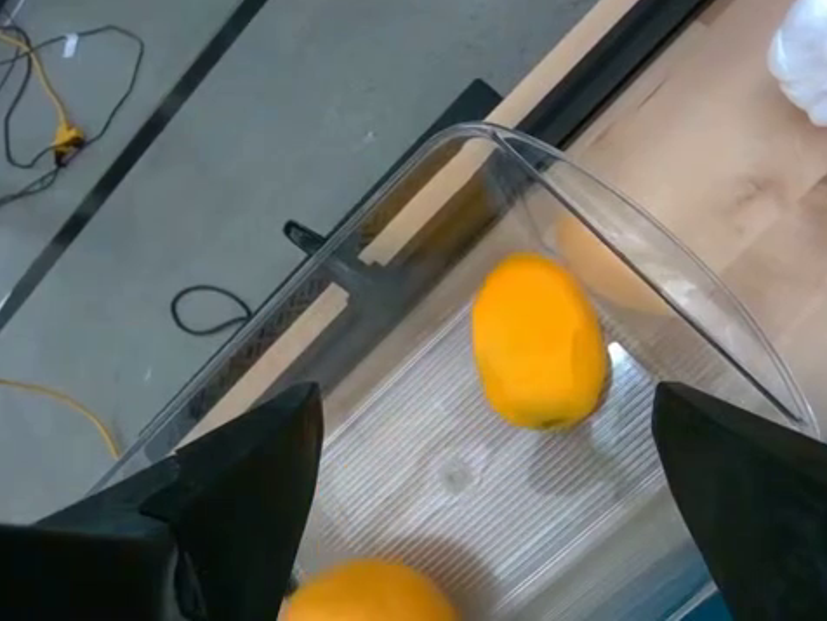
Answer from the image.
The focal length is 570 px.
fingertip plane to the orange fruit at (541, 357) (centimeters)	10.2
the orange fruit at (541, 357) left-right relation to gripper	right
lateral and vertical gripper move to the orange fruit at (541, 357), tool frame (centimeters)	3.0 to the right, then 3.4 down
